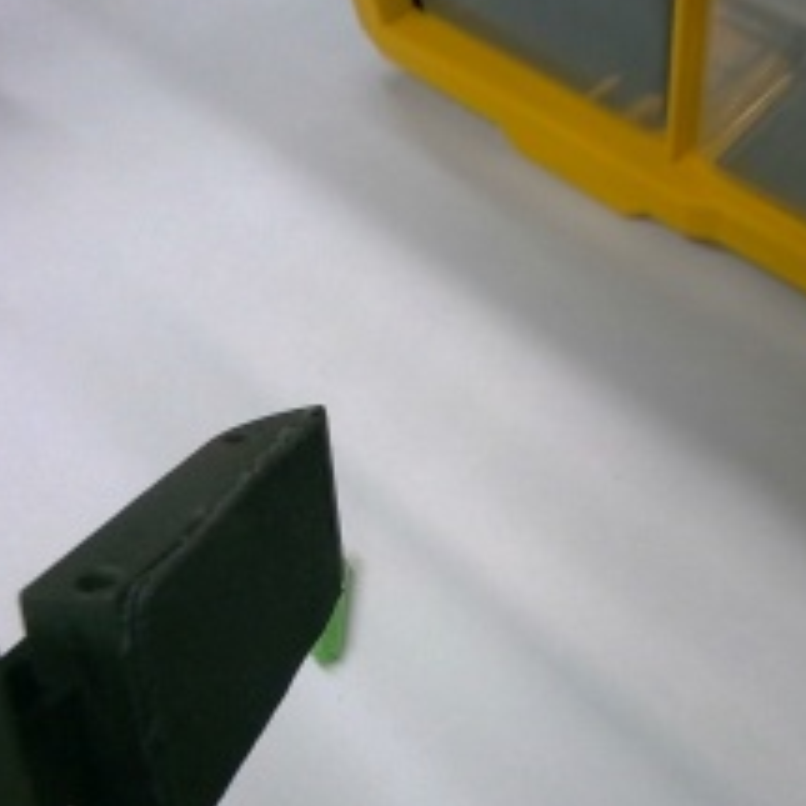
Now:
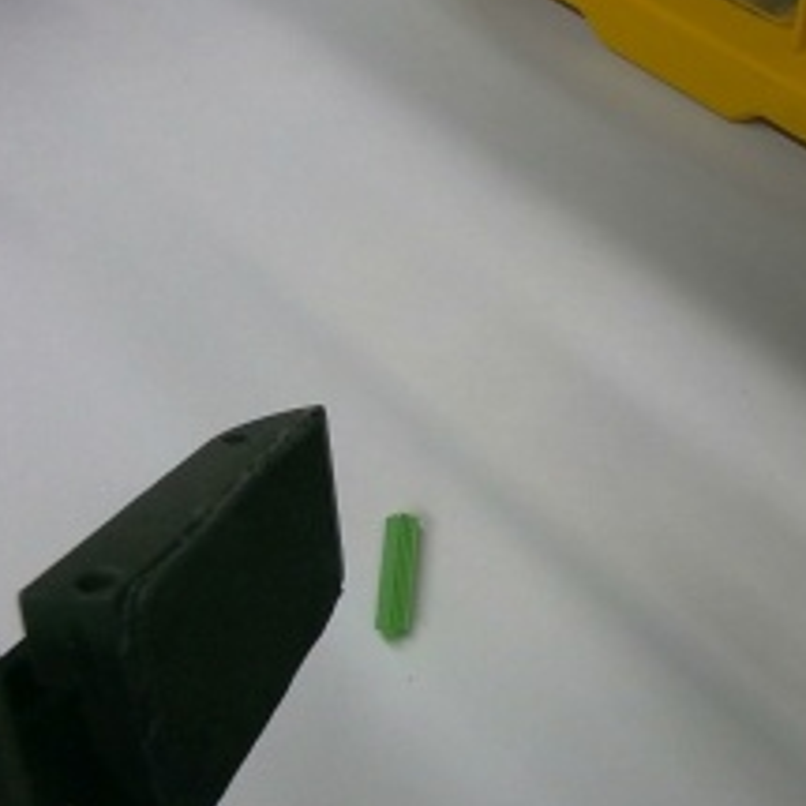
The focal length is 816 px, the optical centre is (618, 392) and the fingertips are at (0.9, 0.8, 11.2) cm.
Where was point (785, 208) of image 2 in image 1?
[668, 291]
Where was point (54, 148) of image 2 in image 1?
[37, 249]
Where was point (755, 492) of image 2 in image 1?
[638, 536]
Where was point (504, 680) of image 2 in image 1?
[421, 696]
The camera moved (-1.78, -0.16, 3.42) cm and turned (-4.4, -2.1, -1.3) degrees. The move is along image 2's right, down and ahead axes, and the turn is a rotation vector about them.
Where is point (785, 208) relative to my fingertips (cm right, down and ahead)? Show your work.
In image 1: (668, 291)
Lens distortion: small
With the camera's turn undone = (668, 291) rotated by (4.4, 2.1, 1.3) degrees = (702, 228)
Shift in x = 702 - 785 = -83 px
Pixels from centre = 702 - 618 = 84 px
Depth = (focal length * move right - pixels from centre * move ahead) / shift = (816 * (-1.78) - 84 * 3.42) / (-83) = (-1452.48 - 287.28) / (-83) = -1739.76 / (-83) = 21.0 cm
Right of the camera = (x - centre x) * depth / focal length = (785 - 618) * 21.0 / 816 = 4.3 cm
Down from the camera = (y - centre y) * depth / focal length = (208 - 392) * 21.0 / 816 = -4.7 cm
From the fingertips = (right, down, depth) - fingertips = (4.3, -4.7, 21.0) - (0.9, 0.8, 11.2) = (3.4, -5.5, 9.8) cm
Between the fingers? no
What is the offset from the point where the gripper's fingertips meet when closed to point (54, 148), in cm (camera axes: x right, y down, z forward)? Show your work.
In image 1: (37, 249)
Lens distortion: small
With the camera's turn undone = (37, 249) rotated by (4.4, 2.1, 1.3) degrees = (76, 175)
Shift in y = 175 - 148 = 27 px
Pixels from centre = 175 - 392 = -217 px
Depth = (focal length * move down - pixels from centre * move ahead) / shift = (816 * (-0.16) - (-217) * 3.42) / 27 = (-130.56 - (-742.14)) / 27 = 611.58 / 27 = 22.7 cm
Right of the camera ≈ -15.9 cm
Down from the camera ≈ -6.8 cm
From the fingertips = (right, down, depth) - fingertips = (-15.9, -6.8, 22.7) - (0.9, 0.8, 11.2) = (-16.8, -7.6, 11.5) cm
Between the fingers? no
